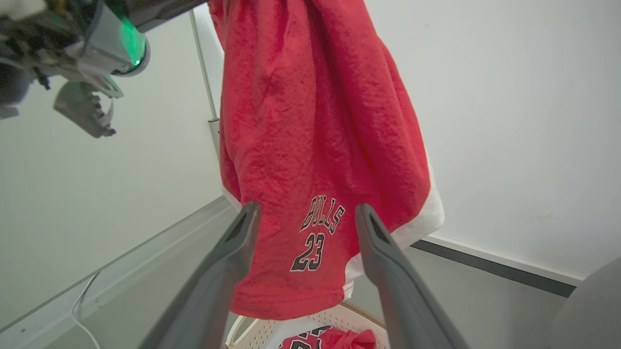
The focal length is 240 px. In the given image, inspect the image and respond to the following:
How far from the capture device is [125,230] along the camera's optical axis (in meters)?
0.684

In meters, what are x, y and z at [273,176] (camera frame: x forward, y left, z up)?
(0.138, 0.021, -0.001)

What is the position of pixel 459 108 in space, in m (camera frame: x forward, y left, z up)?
(0.551, -0.336, 0.150)

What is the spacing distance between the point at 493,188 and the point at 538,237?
6.37 inches

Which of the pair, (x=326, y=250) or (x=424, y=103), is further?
(x=424, y=103)

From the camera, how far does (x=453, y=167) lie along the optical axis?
60.3 cm

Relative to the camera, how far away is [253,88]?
0.139 m

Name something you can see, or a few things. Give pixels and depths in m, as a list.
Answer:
- basket [263, 337]: 0.447 m

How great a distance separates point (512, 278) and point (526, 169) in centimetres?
31.3

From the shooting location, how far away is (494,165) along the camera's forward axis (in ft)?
1.803

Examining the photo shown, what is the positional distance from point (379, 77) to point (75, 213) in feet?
2.587

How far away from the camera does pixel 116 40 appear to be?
0.111m

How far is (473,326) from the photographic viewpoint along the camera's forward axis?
515 millimetres

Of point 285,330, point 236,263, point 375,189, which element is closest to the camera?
point 236,263

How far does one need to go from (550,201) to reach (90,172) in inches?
43.37

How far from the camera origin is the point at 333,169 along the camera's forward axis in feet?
0.495

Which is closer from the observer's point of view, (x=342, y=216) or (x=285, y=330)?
(x=342, y=216)

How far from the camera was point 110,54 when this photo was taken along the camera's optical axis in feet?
0.350
